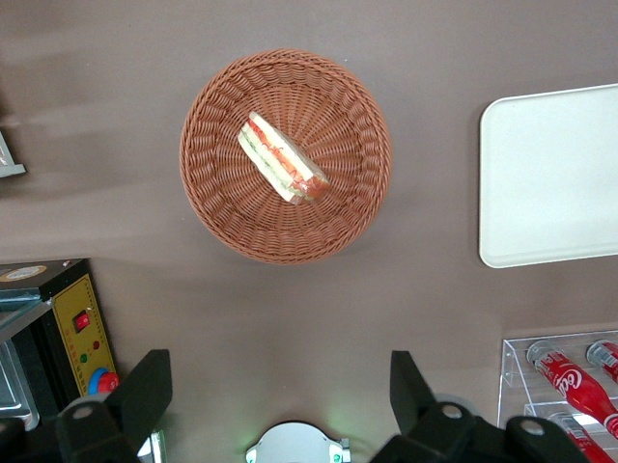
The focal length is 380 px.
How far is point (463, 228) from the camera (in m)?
0.601
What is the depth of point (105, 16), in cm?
51.0
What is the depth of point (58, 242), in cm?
60.9
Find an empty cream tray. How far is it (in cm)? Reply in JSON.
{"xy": [549, 174], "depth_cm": 57.4}
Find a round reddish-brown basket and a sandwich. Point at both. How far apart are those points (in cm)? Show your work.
Round reddish-brown basket: pixel (208, 194), depth ≈ 54.9 cm
Sandwich: pixel (281, 159), depth ≈ 46.4 cm
Offset in the image plane ≈ 11.9 cm
Depth offset = 54.9 − 46.4 = 8.5 cm
Straight-line distance = √(offset in the image plane² + depth offset²) = √(11.9² + 8.5²) = 14.6 cm
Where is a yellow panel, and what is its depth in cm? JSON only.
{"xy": [78, 327], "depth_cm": 58.0}
